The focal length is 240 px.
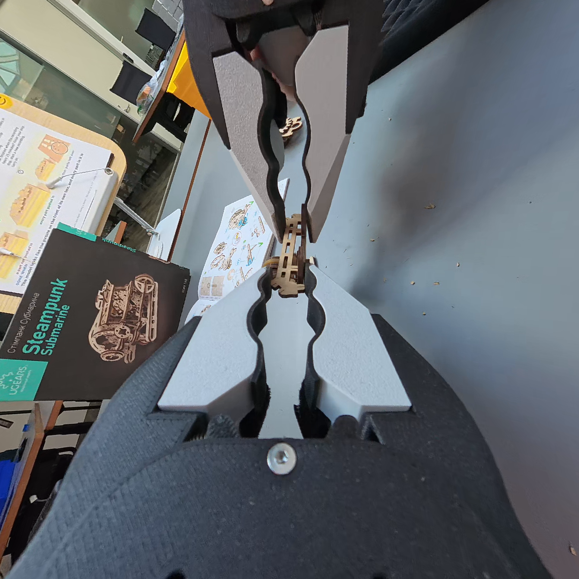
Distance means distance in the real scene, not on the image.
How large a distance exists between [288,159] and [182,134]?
2.546 metres

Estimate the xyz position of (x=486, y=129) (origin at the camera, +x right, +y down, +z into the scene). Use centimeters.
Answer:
(12.2, -9.9, 15.1)

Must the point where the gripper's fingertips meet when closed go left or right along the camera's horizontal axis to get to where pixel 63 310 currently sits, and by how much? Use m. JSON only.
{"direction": "left", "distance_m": 0.261}

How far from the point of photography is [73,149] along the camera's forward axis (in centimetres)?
42.5

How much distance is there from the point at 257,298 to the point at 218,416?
52 millimetres

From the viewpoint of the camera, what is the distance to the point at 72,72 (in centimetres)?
342.4

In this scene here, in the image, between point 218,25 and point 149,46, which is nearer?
point 218,25

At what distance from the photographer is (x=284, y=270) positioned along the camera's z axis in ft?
0.457

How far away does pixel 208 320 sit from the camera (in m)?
0.092

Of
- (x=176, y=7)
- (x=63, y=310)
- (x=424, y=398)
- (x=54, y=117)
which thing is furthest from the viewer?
(x=176, y=7)

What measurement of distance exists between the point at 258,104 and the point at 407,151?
122 millimetres

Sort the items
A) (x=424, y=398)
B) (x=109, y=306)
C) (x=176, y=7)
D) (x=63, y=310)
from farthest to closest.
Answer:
1. (x=176, y=7)
2. (x=109, y=306)
3. (x=63, y=310)
4. (x=424, y=398)

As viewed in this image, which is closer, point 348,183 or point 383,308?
point 383,308

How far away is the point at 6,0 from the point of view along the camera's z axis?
3.023m

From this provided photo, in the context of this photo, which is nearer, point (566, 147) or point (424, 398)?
point (424, 398)

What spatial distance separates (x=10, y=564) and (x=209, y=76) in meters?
2.322

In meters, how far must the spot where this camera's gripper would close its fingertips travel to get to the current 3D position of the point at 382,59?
0.219

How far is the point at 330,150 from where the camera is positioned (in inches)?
5.09

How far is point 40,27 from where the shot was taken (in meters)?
3.219

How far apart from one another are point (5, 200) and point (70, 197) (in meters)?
0.079

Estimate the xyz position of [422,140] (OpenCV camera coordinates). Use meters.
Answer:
(0.098, -0.109, 0.179)

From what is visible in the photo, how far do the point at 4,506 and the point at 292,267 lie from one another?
2.135 meters

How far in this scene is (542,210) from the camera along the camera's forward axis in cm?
12.1

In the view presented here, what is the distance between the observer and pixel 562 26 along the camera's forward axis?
0.454 ft

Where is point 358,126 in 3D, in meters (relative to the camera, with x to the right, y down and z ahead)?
(0.065, -0.155, 0.231)

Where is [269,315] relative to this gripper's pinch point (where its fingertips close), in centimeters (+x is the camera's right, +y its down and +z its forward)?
(-1.9, 4.0, 8.6)

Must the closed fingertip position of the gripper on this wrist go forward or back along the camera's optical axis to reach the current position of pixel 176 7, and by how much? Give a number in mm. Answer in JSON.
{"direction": "forward", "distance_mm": 2118}
